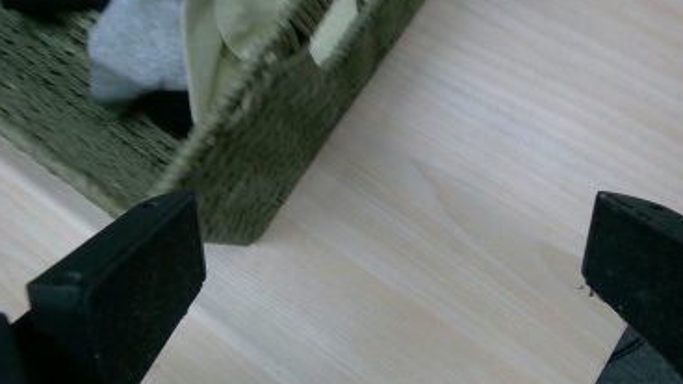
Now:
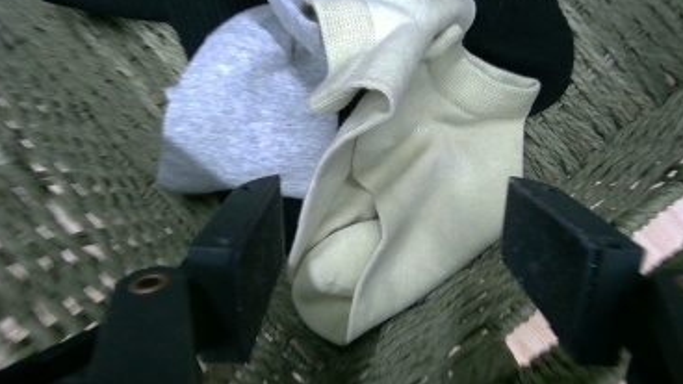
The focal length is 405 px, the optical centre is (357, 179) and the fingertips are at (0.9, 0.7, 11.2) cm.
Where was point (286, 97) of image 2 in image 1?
[172, 13]
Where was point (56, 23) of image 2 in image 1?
[20, 34]
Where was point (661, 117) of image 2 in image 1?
out of view
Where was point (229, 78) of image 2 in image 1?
[127, 6]
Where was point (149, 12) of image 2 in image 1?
[77, 0]
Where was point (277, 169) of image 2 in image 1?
[176, 64]
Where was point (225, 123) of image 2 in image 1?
[130, 36]
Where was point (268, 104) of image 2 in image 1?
[158, 18]
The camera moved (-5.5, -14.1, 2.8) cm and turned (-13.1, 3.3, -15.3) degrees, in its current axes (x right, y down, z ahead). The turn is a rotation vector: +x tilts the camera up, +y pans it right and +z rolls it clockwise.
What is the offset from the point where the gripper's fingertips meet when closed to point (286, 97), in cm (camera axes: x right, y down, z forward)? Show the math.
In image 1: (172, 13)
Lens distortion: small
Without the rotation = (172, 13) rotated by (13.1, -3.3, 15.3) degrees = (186, -172)
Disparity in y = -172 - 97 = -269 px
Pixels from centre = -172 - 179 = -351 px
Depth = (focal length * move down - pixels from centre * move ahead) / disparity = (405 * (-14.1) - (-351) * 2.8) / (-269) = (-5710.5 - (-982.8)) / (-269) = -4727.7 / (-269) = 17.6 cm
Right of the camera = (x - centre x) * depth / focal length = (286 - 357) * 17.6 / 405 = -3.1 cm
Down from the camera = (y - centre y) * depth / focal length = (97 - 179) * 17.6 / 405 = -3.6 cm
From the fingertips = (right, down, depth) - fingertips = (-3.1, -3.6, 17.6) - (0.9, 0.7, 11.2) = (-4.0, -4.3, 6.4) cm
If I closed now, would that point be between the fingertips? no
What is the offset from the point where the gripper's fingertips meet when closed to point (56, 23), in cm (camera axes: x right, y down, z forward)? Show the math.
In image 1: (20, 34)
Lens distortion: small
Without the rotation = (20, 34) rotated by (13.1, -3.3, 15.3) degrees = (-3, -205)
Disparity in y = -205 - 23 = -228 px
Pixels from centre = -205 - 179 = -384 px
Depth = (focal length * move down - pixels from centre * move ahead) / disparity = (405 * (-14.1) - (-384) * 2.8) / (-228) = (-5710.5 - (-1075.2)) / (-228) = -4635.3 / (-228) = 20.3 cm
Right of the camera ≈ -15.3 cm
Down from the camera ≈ -7.9 cm
From the fingertips = (right, down, depth) - fingertips = (-15.3, -7.9, 20.3) - (0.9, 0.7, 11.2) = (-16.2, -8.6, 9.1) cm
If I closed now, would that point be between the fingertips? no
